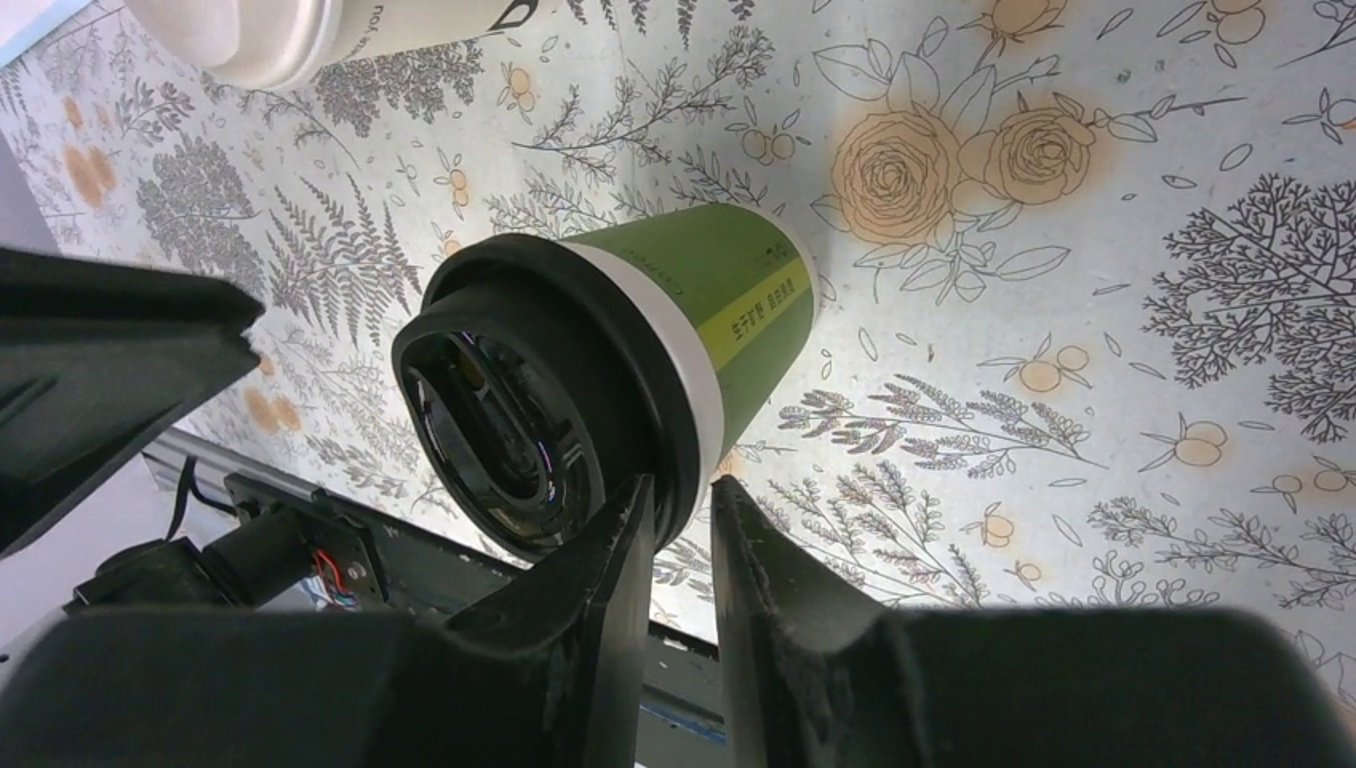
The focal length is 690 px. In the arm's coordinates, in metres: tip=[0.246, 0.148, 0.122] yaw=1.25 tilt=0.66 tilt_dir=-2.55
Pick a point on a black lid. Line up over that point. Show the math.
Black lid: at (520, 424)
Going straight down, the gripper lands at: (687, 471)
Error right in the picture: about -0.036 m
Error up in the picture: about 0.007 m
Picture right, in the arm's axes = (cos(yaw), sin(yaw)) = (cos(1.25), sin(1.25)) = (0.315, 0.949)
Picture up, in the arm's axes = (-sin(yaw), cos(yaw)) = (-0.949, 0.315)
Move = error right * picture right + error up * picture up = -0.036 * (0.315, 0.949) + 0.007 * (-0.949, 0.315) = (-0.018, -0.032) m
Goal = tip + move = (0.246, 0.148) + (-0.018, -0.032) = (0.228, 0.116) m
Length of the move = sqrt((-0.018)^2 + (-0.032)^2) = 0.037 m
Lined up to begin with (within 0.02 m)? 0.037 >= 0.02, so no
